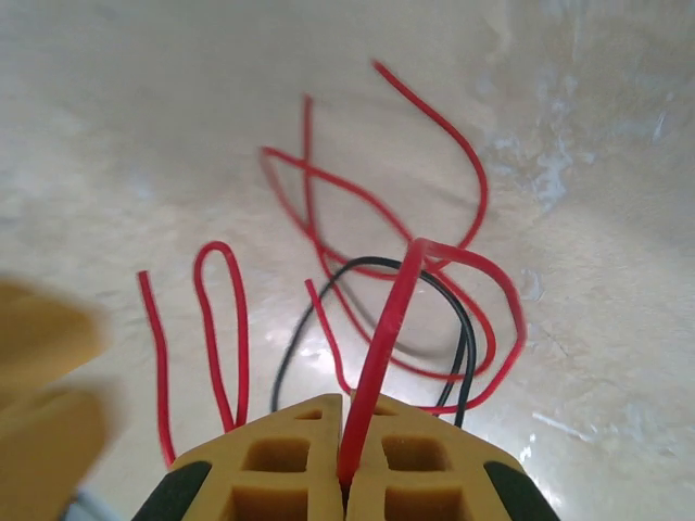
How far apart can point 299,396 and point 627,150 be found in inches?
7.58

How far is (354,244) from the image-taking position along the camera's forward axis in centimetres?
21.3

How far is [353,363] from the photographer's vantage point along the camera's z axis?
22.0 cm

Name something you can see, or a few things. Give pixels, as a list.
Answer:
- black cable (375, 262)
- red cable (382, 331)

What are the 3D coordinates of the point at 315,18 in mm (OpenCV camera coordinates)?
(-15, -118, 209)

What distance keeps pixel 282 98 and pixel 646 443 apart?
0.229 metres

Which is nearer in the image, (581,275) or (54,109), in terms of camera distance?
(581,275)

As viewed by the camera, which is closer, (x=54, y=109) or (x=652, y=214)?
(x=652, y=214)

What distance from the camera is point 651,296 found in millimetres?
172

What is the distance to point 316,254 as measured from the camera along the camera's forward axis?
221mm

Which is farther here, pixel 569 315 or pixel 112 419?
pixel 569 315

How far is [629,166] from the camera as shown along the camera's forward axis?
0.561 feet

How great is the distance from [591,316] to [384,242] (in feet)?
0.313

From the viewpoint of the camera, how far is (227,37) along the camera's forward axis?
22.7cm

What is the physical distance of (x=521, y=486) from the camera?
0.190 feet

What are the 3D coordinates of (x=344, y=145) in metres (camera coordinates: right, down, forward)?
(0.000, -0.055, 0.210)

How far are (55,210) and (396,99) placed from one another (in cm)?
23.5

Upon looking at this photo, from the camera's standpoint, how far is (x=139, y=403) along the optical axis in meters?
0.273
